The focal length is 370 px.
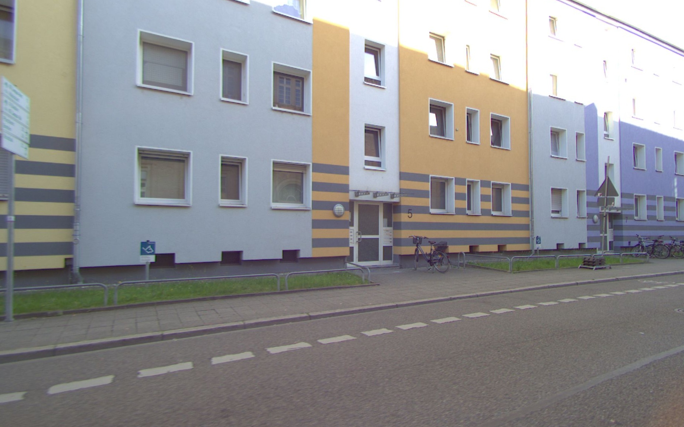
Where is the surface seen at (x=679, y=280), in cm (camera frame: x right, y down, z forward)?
(955, 182, 1020)

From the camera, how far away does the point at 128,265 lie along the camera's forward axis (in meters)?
8.93

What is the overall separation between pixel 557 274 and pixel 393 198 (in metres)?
5.58

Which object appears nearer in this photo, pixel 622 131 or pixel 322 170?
pixel 322 170

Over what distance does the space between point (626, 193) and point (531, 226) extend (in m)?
8.12

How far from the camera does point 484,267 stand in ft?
39.8

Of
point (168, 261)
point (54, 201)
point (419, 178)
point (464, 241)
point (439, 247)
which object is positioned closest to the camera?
point (54, 201)

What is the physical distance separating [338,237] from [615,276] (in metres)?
8.76

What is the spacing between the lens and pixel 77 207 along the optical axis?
27.4ft

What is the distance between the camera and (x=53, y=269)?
819 centimetres

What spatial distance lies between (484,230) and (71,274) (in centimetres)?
1363

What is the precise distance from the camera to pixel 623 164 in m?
19.9

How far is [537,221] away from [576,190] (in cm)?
380

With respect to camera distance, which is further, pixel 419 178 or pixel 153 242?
pixel 419 178

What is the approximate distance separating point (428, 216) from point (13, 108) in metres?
11.4

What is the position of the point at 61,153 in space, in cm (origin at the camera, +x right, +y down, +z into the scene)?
(-622, -129, 823)

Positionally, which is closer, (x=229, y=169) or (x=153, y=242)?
(x=153, y=242)

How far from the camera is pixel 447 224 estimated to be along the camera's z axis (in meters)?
13.9

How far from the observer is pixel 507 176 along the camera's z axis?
15756 mm

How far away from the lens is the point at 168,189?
9.78 meters

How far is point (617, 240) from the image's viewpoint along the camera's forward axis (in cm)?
1955

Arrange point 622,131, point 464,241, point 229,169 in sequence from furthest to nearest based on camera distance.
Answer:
point 622,131 > point 464,241 > point 229,169

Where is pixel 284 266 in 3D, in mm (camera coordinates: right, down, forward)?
(-1700, 1496, 10846)
